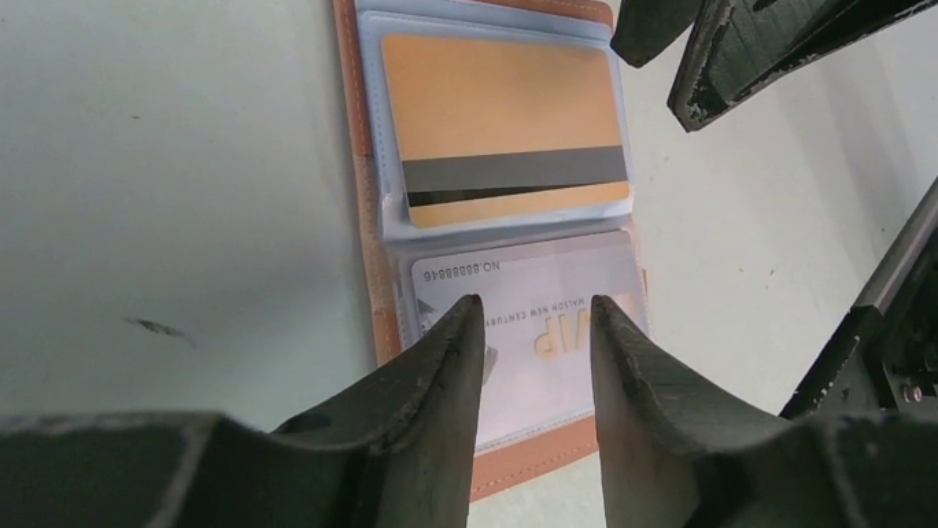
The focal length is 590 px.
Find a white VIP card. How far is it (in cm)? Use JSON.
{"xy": [536, 281], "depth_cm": 18.8}
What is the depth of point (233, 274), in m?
0.141
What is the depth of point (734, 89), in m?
0.160
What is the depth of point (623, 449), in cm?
8.6
